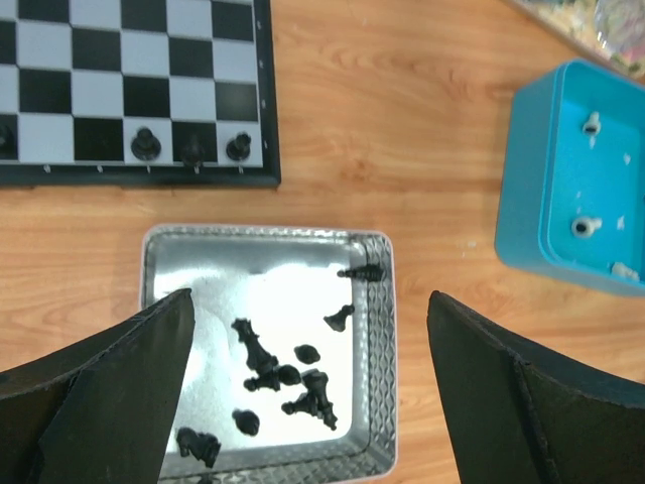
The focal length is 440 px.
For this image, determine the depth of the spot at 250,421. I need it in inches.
12.4 in
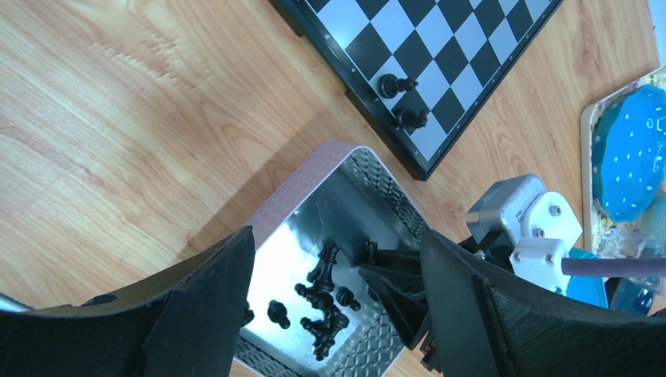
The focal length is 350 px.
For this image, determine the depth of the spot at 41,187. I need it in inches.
8.1 in
